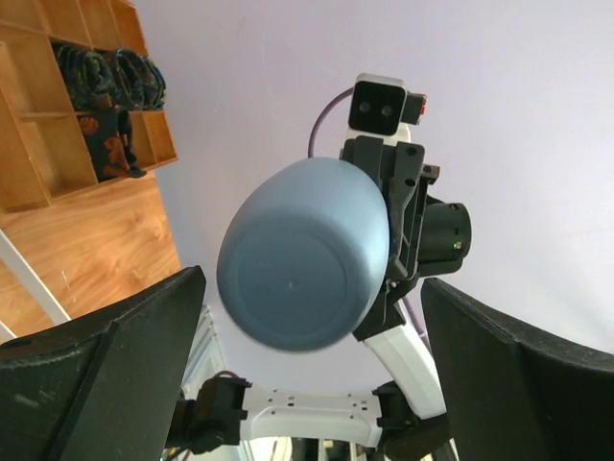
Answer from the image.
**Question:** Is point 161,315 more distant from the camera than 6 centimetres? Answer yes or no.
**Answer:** yes

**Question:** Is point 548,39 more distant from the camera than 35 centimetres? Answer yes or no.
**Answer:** yes

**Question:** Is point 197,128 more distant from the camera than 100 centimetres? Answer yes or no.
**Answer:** no

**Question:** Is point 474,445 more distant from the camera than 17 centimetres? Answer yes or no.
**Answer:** no

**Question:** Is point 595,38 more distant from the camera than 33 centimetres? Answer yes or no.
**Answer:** yes

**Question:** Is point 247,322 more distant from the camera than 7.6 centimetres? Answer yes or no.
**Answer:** yes

